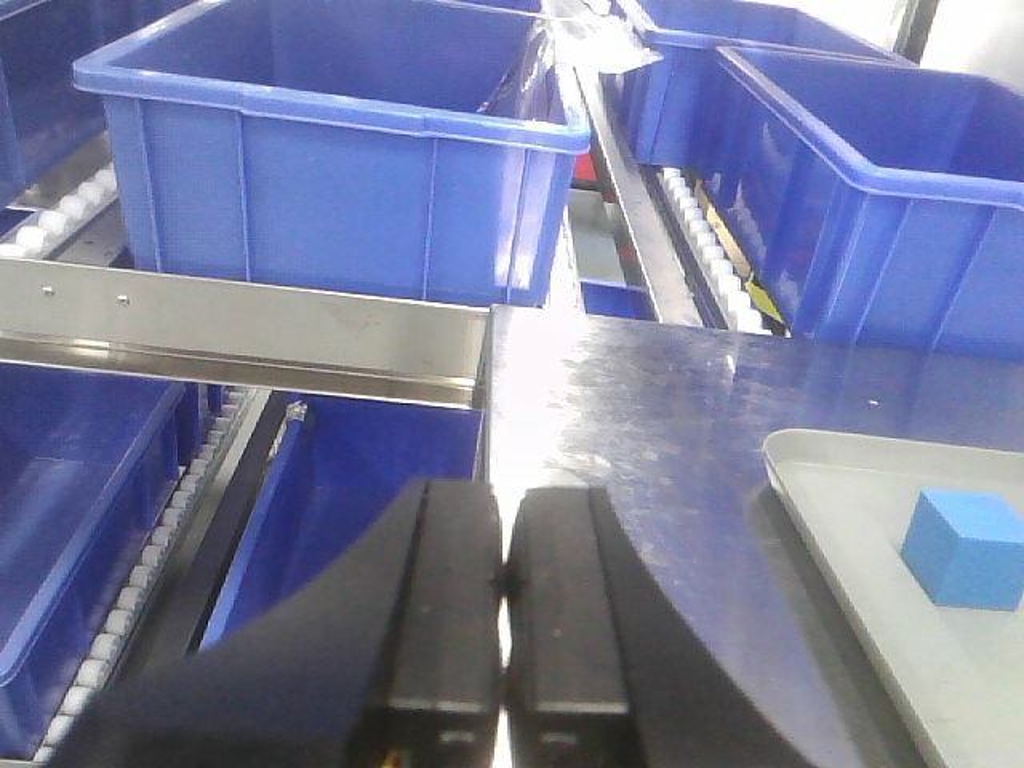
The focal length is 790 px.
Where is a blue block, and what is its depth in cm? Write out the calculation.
Position in the image: (964, 549)
Edges: (959, 606), (968, 491)
Size in the image = √((968 - 959)² + (606 - 491)²) = 115 px
Actual size ≈ 4.9 cm
Distance from the camera = focal length · actual size / size in the image = 790 · 4.9 / 115 = 33.7 cm
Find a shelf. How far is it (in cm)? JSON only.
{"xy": [242, 328], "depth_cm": 63.0}
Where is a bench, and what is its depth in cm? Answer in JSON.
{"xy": [640, 434], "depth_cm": 45.5}
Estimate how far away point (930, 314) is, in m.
0.614
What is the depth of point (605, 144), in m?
1.041
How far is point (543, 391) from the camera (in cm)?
49.0
